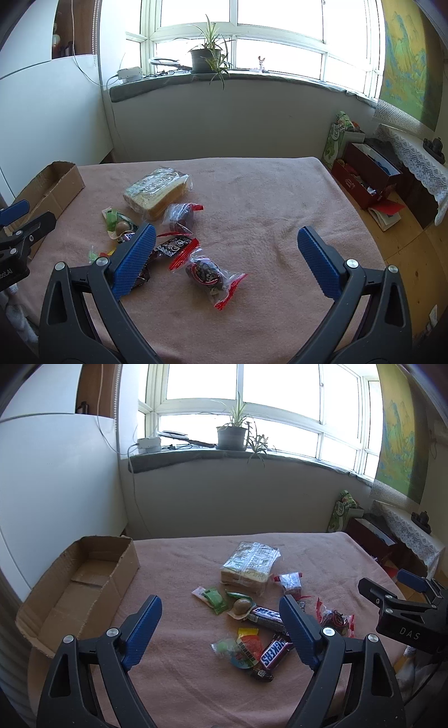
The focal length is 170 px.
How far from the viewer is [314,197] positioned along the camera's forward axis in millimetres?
302

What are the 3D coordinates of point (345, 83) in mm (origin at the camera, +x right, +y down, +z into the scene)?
(1257, -984, 1279)

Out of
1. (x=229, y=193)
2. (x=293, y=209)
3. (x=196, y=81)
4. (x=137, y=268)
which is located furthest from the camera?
(x=196, y=81)

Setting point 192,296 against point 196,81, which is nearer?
point 192,296

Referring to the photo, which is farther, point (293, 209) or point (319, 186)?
point (319, 186)

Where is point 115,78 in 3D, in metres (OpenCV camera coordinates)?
(-0.533, -0.483, 0.616)

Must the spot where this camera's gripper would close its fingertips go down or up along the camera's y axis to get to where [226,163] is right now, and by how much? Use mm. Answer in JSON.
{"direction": "up", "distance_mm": 68}

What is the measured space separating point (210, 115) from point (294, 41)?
1.190m

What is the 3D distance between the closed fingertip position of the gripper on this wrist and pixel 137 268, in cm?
7.4

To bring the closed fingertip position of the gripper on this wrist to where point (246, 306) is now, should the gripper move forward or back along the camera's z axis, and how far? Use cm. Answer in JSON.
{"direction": "forward", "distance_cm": 2.6}

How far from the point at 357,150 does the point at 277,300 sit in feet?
2.664

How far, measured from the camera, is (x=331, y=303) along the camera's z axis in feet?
0.467

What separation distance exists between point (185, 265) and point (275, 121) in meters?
0.738

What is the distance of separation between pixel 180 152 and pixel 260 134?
38.7cm

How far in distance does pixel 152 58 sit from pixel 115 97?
72.5 centimetres

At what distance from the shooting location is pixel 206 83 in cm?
64.8

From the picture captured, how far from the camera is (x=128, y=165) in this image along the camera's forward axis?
1.309 feet

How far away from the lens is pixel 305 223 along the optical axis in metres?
0.253

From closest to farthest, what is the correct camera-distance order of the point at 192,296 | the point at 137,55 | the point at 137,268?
the point at 137,268 < the point at 192,296 < the point at 137,55

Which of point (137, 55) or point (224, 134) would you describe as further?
point (137, 55)

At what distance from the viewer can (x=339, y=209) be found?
26.3 cm

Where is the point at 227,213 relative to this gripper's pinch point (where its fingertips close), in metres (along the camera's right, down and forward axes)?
(0.003, 0.023, 0.149)

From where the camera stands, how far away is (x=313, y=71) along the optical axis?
49.44 inches

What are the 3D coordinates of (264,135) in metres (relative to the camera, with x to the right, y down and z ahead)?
(0.191, -0.200, 0.799)

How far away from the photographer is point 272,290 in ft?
0.558

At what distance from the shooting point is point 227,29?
1.003 metres

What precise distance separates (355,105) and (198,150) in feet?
3.005
